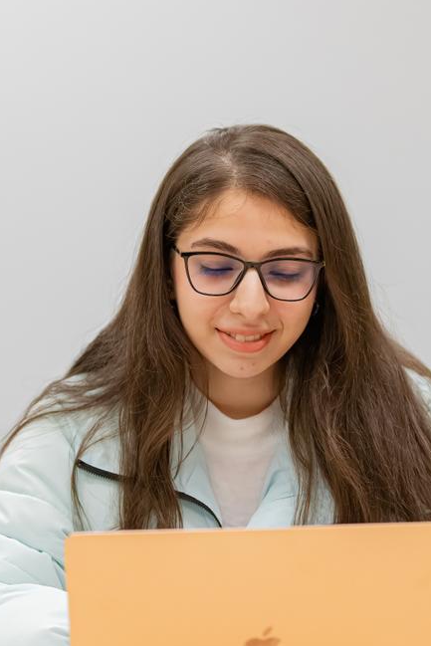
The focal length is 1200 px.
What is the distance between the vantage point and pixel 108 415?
5.58 ft

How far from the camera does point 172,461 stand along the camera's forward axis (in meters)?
1.66

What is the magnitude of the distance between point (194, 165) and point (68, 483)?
18.3 inches

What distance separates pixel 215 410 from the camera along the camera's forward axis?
1740 millimetres

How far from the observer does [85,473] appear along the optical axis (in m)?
1.66

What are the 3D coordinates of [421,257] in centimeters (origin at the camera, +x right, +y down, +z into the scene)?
(41, -13, 238)

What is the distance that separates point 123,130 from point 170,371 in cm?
87

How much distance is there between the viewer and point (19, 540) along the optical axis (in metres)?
1.54

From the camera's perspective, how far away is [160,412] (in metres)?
1.66

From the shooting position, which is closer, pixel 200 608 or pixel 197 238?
pixel 200 608

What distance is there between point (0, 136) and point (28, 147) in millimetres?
61

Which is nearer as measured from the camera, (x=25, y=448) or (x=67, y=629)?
(x=67, y=629)

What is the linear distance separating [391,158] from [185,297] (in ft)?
2.98

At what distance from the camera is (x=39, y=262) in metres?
2.42

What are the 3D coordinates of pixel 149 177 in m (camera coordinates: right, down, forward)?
(-0.13, -0.29, 2.41)

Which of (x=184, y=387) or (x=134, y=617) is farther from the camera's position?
(x=184, y=387)

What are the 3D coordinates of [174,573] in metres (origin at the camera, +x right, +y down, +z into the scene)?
(-0.03, 0.19, 0.92)

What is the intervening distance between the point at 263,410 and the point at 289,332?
210 millimetres

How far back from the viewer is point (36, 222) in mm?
2417

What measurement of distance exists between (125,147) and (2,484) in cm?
98

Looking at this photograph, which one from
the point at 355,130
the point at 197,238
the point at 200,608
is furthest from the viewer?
the point at 355,130

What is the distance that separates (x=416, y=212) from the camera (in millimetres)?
2378

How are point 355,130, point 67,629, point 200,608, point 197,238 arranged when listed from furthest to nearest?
point 355,130 → point 197,238 → point 67,629 → point 200,608
